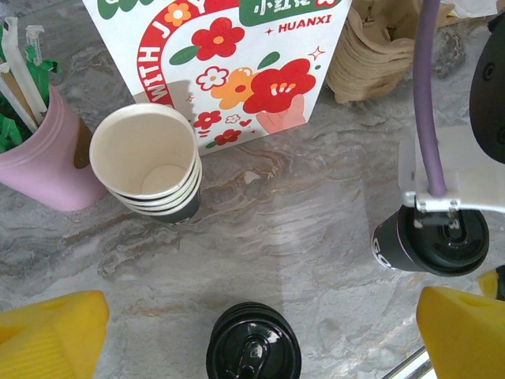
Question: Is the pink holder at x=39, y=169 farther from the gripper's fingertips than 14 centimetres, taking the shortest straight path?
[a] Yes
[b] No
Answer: a

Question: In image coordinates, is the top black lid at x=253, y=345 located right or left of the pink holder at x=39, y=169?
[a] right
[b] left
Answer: a

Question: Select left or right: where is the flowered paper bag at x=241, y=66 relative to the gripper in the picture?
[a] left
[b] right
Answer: a

